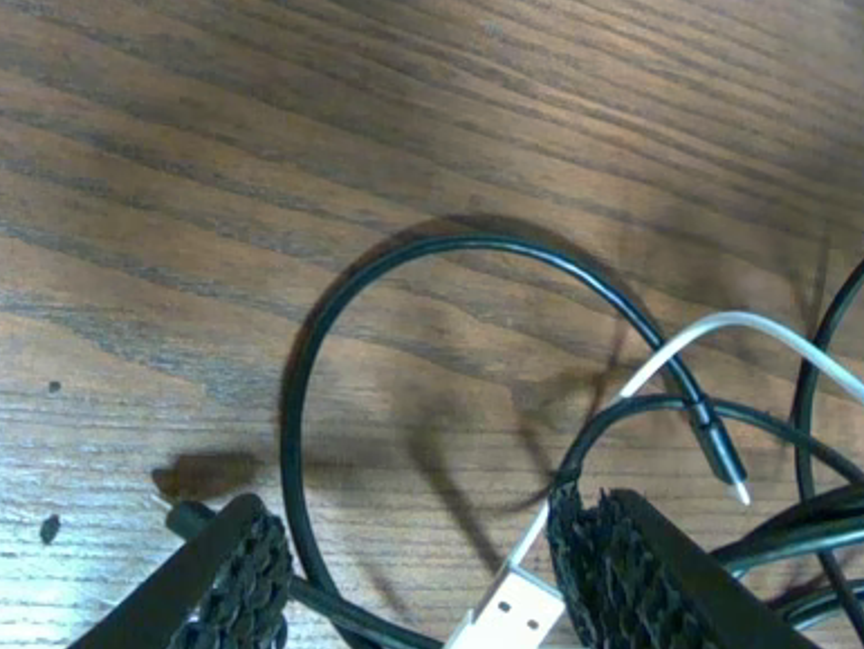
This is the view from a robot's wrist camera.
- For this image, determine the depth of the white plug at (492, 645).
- about 13.2 cm
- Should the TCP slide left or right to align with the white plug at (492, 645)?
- right
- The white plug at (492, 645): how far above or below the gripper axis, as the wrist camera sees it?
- 4.6 cm down
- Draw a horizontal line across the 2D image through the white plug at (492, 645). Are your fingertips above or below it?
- above
